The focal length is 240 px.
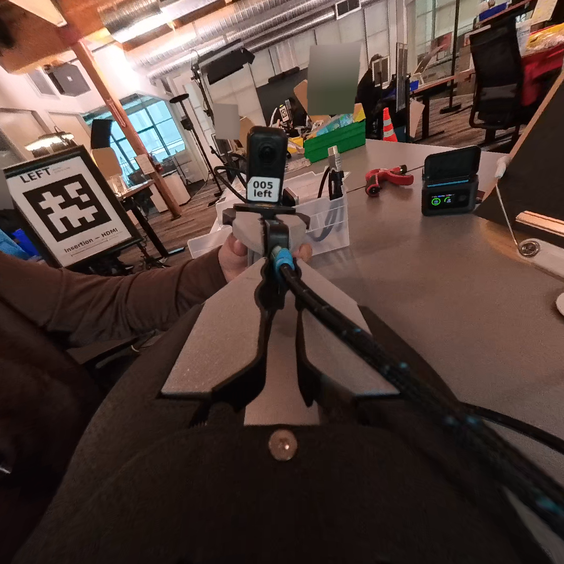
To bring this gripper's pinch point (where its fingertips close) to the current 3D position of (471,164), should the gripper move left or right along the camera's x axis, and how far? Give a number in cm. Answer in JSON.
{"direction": "right", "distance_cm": 31.0}

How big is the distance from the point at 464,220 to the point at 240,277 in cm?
42.3

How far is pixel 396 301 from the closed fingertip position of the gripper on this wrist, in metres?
0.199

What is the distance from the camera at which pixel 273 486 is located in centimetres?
4.4

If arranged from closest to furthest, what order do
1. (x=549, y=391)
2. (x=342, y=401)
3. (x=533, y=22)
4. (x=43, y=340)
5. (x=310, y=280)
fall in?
(x=342, y=401) → (x=310, y=280) → (x=549, y=391) → (x=43, y=340) → (x=533, y=22)

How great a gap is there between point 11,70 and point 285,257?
6.489m

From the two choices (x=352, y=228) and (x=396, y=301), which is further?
(x=352, y=228)

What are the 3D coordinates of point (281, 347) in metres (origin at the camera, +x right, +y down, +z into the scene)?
(0.000, 0.080, 0.287)

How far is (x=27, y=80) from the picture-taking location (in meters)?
4.021

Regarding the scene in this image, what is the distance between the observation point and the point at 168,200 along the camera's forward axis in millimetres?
4895

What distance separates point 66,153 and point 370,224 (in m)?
0.855

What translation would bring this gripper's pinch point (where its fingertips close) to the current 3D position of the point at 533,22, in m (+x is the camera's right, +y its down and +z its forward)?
(3.143, -3.224, 2.799)

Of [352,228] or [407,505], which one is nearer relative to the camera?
[407,505]

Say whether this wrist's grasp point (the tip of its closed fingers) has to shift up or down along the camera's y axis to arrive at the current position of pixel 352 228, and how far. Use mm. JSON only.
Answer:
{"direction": "up", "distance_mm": 95}

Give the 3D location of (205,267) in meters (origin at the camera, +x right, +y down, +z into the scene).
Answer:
(-0.112, -0.021, 0.346)

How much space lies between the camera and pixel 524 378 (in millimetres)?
185

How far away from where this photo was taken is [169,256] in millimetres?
3110

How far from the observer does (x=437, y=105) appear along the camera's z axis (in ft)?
15.942

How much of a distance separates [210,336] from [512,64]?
269.5 cm

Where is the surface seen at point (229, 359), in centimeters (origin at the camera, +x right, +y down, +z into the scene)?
(-1.6, 2.4, 7.2)

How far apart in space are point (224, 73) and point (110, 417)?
1842 mm

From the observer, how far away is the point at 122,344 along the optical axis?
51.3 cm

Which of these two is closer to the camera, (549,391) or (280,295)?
(280,295)

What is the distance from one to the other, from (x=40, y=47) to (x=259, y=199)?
608.1cm

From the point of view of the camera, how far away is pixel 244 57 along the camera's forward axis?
4.405ft

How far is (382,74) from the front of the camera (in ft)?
10.821

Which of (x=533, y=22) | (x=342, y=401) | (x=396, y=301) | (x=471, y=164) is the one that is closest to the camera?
(x=342, y=401)
